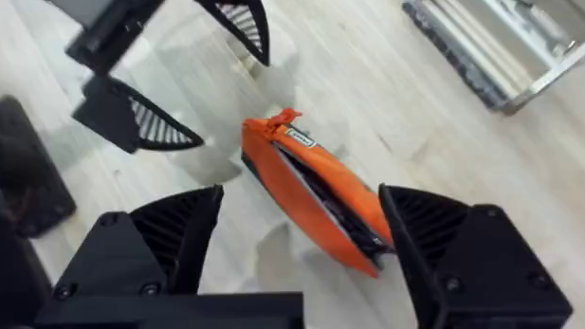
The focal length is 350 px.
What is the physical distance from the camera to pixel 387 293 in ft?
1.376

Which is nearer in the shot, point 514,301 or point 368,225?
point 514,301

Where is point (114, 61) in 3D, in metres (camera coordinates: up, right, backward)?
(0.075, -0.130, -0.254)

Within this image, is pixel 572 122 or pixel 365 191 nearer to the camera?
pixel 365 191

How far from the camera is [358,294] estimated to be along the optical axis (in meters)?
0.421

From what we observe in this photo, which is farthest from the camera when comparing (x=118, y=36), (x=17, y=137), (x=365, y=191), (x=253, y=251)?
(x=17, y=137)

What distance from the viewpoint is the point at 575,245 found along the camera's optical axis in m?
0.416

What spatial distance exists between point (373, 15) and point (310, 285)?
1.233ft

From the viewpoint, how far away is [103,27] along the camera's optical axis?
23.8 centimetres

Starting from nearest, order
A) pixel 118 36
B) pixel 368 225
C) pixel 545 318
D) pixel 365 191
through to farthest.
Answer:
pixel 545 318 < pixel 118 36 < pixel 368 225 < pixel 365 191

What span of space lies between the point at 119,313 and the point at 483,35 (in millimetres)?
462

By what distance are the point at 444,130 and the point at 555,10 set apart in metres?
0.183

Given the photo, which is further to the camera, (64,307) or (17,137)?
(17,137)

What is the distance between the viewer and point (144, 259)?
12.1 cm

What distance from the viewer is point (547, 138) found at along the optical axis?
440 millimetres

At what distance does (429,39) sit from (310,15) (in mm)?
168

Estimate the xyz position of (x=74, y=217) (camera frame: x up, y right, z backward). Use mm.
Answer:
(-70, -287, -461)

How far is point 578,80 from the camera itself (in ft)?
1.476

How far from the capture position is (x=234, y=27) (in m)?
0.304

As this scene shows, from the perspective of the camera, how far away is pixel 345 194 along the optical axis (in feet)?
1.168

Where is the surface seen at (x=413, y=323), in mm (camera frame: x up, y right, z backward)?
(-190, 144, -412)

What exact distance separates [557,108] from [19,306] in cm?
72.2

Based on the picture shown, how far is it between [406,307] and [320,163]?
0.680 feet
